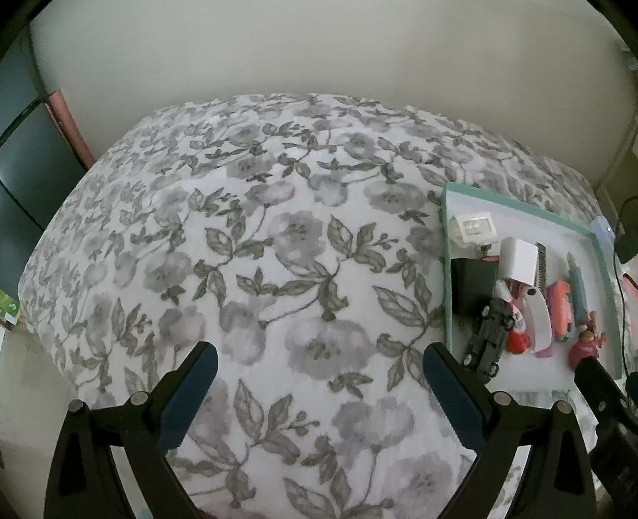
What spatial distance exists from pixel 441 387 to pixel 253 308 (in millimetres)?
192

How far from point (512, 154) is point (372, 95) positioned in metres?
0.33

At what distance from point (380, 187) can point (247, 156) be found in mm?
216

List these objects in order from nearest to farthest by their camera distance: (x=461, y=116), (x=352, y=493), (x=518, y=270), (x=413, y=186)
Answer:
(x=352, y=493)
(x=518, y=270)
(x=413, y=186)
(x=461, y=116)

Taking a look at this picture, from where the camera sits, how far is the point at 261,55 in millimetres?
465

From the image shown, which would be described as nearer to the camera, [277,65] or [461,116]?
[461,116]

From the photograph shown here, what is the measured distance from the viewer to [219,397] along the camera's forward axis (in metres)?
0.20

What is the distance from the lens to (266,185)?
0.33 metres

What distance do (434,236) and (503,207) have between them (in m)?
0.12

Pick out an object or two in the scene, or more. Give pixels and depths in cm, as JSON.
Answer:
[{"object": "flowered bedspread", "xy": [257, 236], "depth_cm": 28.7}, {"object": "box", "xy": [448, 278], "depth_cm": 21.8}, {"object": "toy car", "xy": [489, 335], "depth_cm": 17.4}]

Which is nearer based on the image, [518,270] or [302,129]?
[518,270]

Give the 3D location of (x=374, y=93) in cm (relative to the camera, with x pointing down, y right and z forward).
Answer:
(-37.5, 12.3, 48.0)

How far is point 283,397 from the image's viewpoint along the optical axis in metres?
0.20

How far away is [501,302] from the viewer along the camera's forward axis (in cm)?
18.1

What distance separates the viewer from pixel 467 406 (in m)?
0.06

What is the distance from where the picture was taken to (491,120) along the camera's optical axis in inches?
16.24

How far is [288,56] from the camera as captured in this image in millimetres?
456

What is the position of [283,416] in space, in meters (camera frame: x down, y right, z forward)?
(0.132, -0.030, 0.186)
